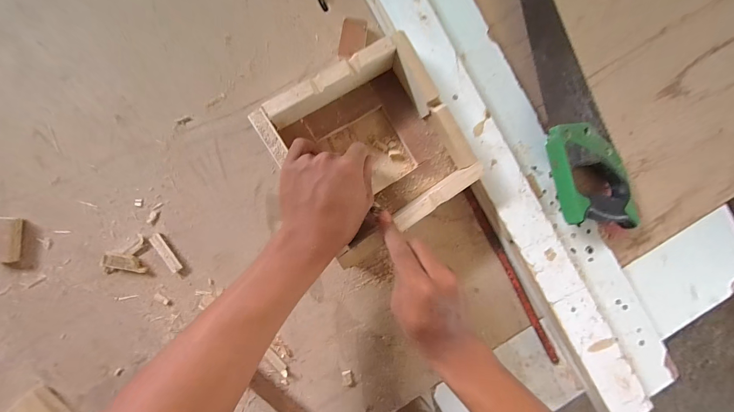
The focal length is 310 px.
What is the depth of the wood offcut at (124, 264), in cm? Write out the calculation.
Edge pixels: (101, 262), (147, 267)
Real size ≈ 5.7 cm
Size in the image = √((147 − 101)² + (267 − 262)²) = 46 px
Depth = focal length × real size ÷ size in the image = 310 × 5.7 ÷ 46 = 38.4 cm
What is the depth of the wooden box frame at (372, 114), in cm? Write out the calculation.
Edge pixels: (321, 70), (416, 223)
Real size ≈ 21.7 cm
Size in the image = √((416 − 321)² + (223 − 70)²) = 180 px
Depth = focal length × real size ÷ size in the image = 310 × 21.7 ÷ 180 = 37.4 cm
